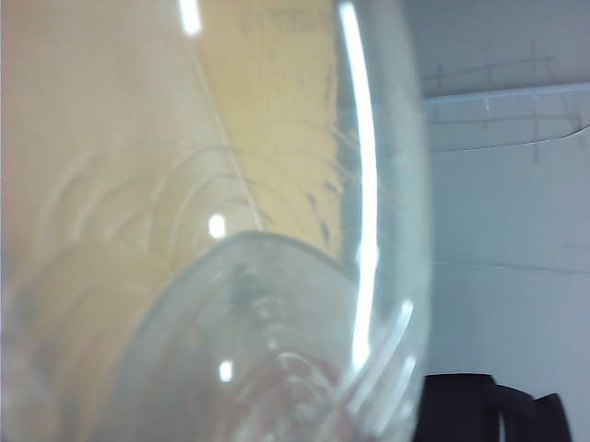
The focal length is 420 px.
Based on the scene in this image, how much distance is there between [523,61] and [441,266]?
768 mm

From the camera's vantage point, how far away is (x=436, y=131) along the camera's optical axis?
155.3 centimetres

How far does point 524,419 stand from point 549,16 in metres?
1.243

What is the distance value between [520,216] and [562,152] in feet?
0.822

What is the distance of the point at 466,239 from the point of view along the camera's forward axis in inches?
61.30

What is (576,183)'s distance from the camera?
141.3 centimetres

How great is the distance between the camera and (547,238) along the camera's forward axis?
1.462m

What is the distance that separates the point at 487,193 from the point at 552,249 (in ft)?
0.938

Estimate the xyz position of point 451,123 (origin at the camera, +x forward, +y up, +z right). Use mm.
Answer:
(1532, 349, 550)

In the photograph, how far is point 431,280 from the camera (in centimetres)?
162.3

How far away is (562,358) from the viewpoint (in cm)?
149.7

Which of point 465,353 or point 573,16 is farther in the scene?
point 465,353

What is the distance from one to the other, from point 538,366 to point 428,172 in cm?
80.6

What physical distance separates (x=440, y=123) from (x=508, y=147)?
0.247 metres

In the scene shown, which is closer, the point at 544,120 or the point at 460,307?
the point at 544,120

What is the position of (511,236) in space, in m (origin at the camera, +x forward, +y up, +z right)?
(1.501, -0.059, 0.751)

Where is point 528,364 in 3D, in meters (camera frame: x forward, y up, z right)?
(1.534, -0.527, 0.832)

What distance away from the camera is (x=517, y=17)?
1.411m

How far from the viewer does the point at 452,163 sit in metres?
1.548

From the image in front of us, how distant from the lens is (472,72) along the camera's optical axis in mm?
1485

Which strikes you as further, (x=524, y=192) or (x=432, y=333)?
(x=432, y=333)
